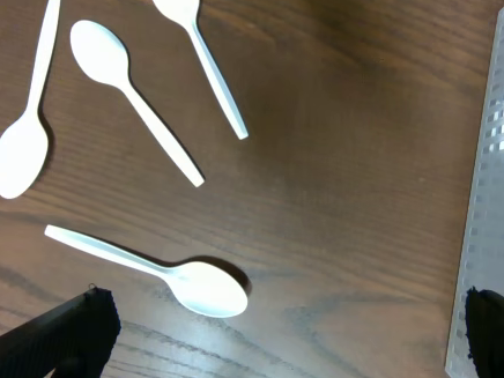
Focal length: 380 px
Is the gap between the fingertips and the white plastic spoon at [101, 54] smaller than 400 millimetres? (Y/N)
Y
